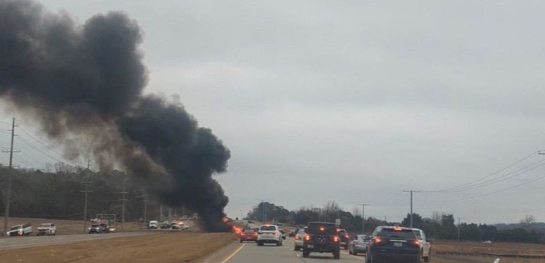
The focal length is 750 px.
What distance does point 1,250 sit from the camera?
146ft

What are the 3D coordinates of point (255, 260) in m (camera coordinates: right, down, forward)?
(-0.84, 6.45, 37.25)

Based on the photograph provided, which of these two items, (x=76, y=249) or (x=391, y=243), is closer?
(x=391, y=243)

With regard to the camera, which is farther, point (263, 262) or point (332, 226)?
point (332, 226)

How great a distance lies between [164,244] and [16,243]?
11675 millimetres

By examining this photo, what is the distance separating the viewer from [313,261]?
3806 cm

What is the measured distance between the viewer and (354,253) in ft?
178

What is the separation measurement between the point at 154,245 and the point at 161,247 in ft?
14.2

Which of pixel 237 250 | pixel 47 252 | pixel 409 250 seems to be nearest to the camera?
pixel 409 250

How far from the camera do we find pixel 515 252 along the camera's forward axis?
7156cm

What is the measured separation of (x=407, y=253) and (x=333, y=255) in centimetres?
1561

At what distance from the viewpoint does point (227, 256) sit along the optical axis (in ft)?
136

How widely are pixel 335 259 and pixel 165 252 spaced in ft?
35.2

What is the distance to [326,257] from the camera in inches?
1761

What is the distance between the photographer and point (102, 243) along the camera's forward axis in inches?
2381

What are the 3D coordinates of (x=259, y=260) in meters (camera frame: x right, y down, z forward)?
(-0.66, 6.44, 37.19)

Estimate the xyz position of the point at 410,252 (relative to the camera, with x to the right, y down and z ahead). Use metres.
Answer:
(5.71, 4.99, 30.73)

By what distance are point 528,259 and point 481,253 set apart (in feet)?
42.0

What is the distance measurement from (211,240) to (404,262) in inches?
1693

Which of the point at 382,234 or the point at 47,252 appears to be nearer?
the point at 382,234

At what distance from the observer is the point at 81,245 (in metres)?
55.4

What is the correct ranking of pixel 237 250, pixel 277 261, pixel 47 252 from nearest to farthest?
pixel 277 261, pixel 47 252, pixel 237 250

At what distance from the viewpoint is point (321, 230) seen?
43875 millimetres
